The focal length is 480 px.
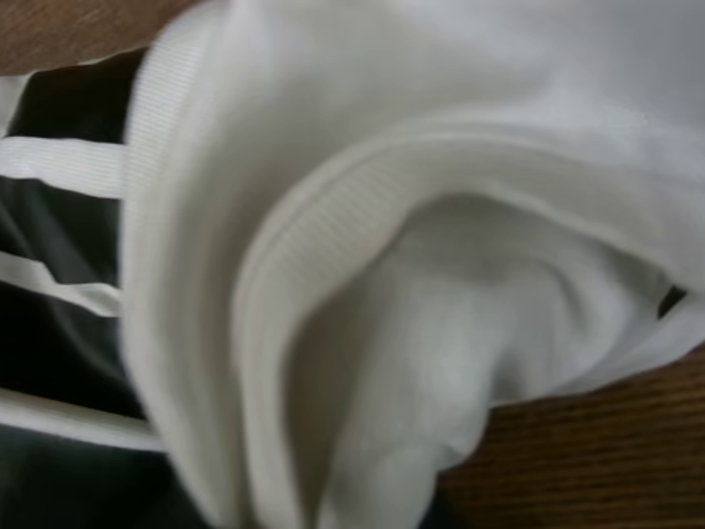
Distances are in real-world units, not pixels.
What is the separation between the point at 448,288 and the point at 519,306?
1.2cm

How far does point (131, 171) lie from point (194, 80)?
0.023m

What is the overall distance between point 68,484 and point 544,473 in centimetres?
10.8

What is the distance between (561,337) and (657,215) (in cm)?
2.6

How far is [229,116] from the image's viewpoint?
0.305ft

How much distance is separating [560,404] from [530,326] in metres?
0.024

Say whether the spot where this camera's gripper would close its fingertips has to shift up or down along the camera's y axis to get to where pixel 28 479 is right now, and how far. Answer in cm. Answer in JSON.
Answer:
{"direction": "down", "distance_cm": 1.9}

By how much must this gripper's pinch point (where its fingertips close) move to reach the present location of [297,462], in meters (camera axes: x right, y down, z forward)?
(0.000, 0.000, -0.015)

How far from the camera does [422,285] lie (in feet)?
0.274

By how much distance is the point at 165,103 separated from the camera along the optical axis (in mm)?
95

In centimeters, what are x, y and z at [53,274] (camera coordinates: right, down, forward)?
(-7.6, 0.2, 11.5)

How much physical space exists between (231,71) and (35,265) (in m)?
0.074

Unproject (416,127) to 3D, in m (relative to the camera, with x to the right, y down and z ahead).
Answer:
(0.012, -0.026, 0.090)

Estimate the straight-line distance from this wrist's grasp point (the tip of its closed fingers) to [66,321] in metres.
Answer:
0.070

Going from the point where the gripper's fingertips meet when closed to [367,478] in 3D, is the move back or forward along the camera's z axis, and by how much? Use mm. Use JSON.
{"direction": "back", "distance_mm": 19}

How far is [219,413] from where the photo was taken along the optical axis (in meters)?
0.086

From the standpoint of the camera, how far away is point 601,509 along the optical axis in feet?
0.316

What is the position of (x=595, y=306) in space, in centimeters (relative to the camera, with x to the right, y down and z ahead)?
(4.1, 0.7, 8.4)

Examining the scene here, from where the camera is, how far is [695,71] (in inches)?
3.37

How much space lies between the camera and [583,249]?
0.085m

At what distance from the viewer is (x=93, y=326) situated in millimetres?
112

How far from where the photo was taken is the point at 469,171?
0.285ft
